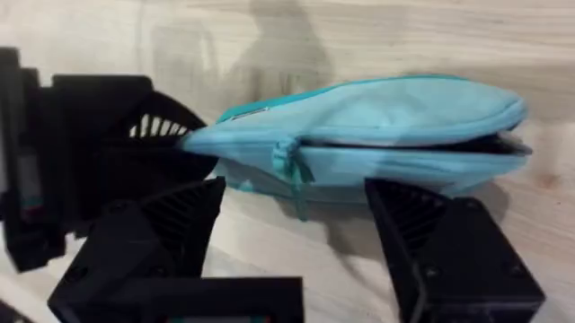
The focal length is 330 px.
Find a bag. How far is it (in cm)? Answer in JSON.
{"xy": [406, 129], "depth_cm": 17.2}
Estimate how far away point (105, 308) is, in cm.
9.9
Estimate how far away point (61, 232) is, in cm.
15.4
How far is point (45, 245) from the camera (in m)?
0.152
